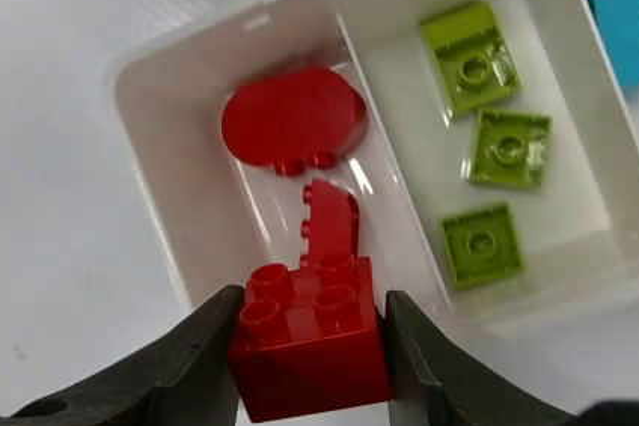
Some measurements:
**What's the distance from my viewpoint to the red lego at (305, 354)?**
About 11.9 cm

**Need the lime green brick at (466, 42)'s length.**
About 4.5 cm

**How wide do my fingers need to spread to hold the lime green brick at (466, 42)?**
About 3.1 cm

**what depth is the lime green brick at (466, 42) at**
About 26.3 cm

